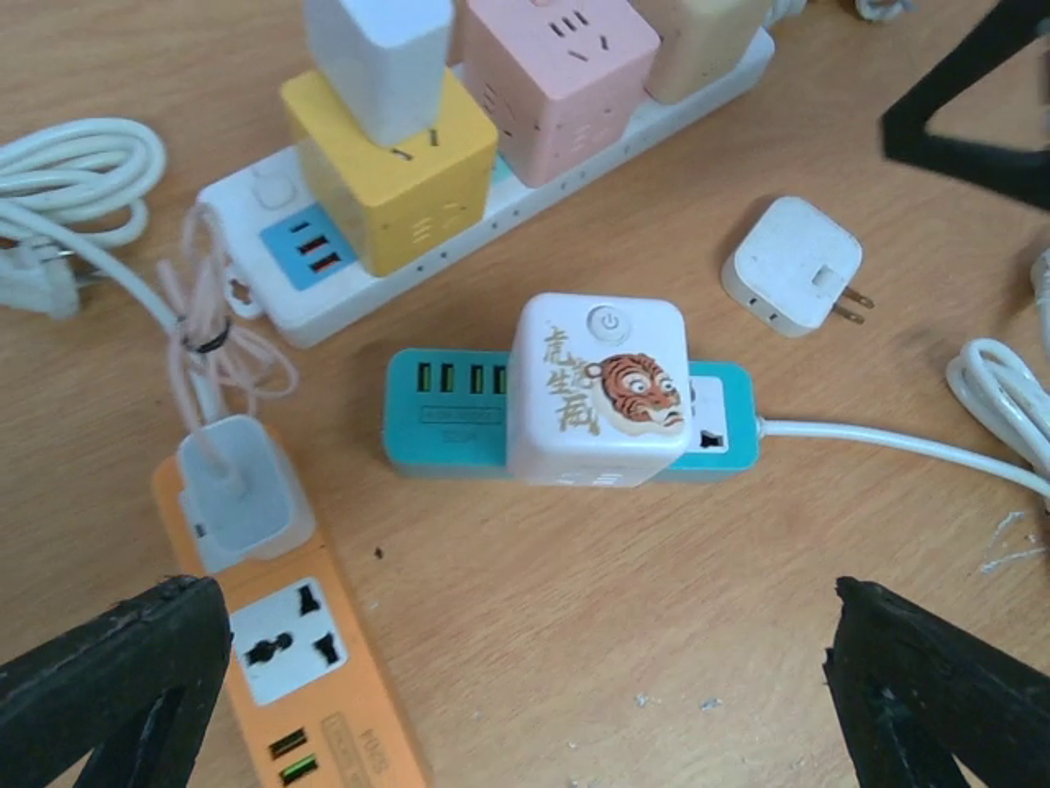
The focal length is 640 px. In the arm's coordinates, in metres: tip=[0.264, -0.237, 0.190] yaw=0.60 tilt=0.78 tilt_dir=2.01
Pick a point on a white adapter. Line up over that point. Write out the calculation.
White adapter: pixel (789, 274)
Going straight down, the gripper lands at: (457, 605)
Error right in the picture ≈ 0.159 m
Error up in the picture ≈ 0.158 m
Picture right, in the arm's axes = (cos(yaw), sin(yaw)) = (cos(0.60), sin(0.60)) = (0.825, 0.565)
Picture up, in the arm's axes = (-sin(yaw), cos(yaw)) = (-0.565, 0.825)
Move = error right × picture right + error up × picture up = 0.159 × (0.825, 0.565) + 0.158 × (-0.565, 0.825) = (0.042, 0.220) m
Target = tip + move = (0.264, -0.237) + (0.042, 0.220) = (0.306, -0.017) m
Distance to move = √(0.042² + 0.220²) = 0.224 m
Lined up to begin with (within 0.02 m)? 0.224 ≥ 0.02, so no
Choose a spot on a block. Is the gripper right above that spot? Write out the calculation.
Block: pixel (599, 409)
Going straight down, the gripper lands at: (457, 605)
Error right in the picture ≈ 0.038 m
Error up in the picture ≈ 0.061 m
Picture right, in the arm's axes = (cos(yaw), sin(yaw)) = (cos(0.60), sin(0.60)) = (0.825, 0.565)
Picture up, in the arm's axes = (-sin(yaw), cos(yaw)) = (-0.565, 0.825)
Move = error right × picture right + error up × picture up = 0.038 × (0.825, 0.565) + 0.061 × (-0.565, 0.825) = (-0.003, 0.072) m
Target = tip + move = (0.264, -0.237) + (-0.003, 0.072) = (0.261, -0.165) m
Distance to move = √((-0.003)² + 0.072²) = 0.072 m
Lined up (within 0.02 m)? 0.072 ≥ 0.02, so no
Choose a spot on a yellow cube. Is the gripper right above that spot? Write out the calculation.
Yellow cube: pixel (399, 201)
Going straight down, the gripper lands at: (457, 605)
Error right in the picture ≈ -0.031 m
Error up in the picture ≈ 0.136 m
Picture right, in the arm's axes = (cos(yaw), sin(yaw)) = (cos(0.60), sin(0.60)) = (0.825, 0.565)
Picture up, in the arm's axes = (-sin(yaw), cos(yaw)) = (-0.565, 0.825)
Move = error right × picture right + error up × picture up = -0.031 × (0.825, 0.565) + 0.136 × (-0.565, 0.825) = (-0.102, 0.095) m
Target = tip + move = (0.264, -0.237) + (-0.102, 0.095) = (0.162, -0.142) m
Distance to move = √((-0.102)² + 0.095²) = 0.139 m
Lined up (within 0.02 m)? 0.139 ≥ 0.02, so no
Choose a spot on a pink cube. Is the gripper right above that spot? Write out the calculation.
Pink cube: pixel (555, 69)
Going straight down, the gripper lands at: (457, 605)
Error right in the picture ≈ 0.025 m
Error up in the picture ≈ 0.196 m
Picture right, in the arm's axes = (cos(yaw), sin(yaw)) = (cos(0.60), sin(0.60)) = (0.825, 0.565)
Picture up, in the arm's axes = (-sin(yaw), cos(yaw)) = (-0.565, 0.825)
Move = error right × picture right + error up × picture up = 0.025 × (0.825, 0.565) + 0.196 × (-0.565, 0.825) = (-0.090, 0.176) m
Target = tip + move = (0.264, -0.237) + (-0.090, 0.176) = (0.174, -0.061) m
Distance to move = √((-0.090)² + 0.176²) = 0.198 m
Lined up (within 0.02 m)? 0.198 ≥ 0.02, so no
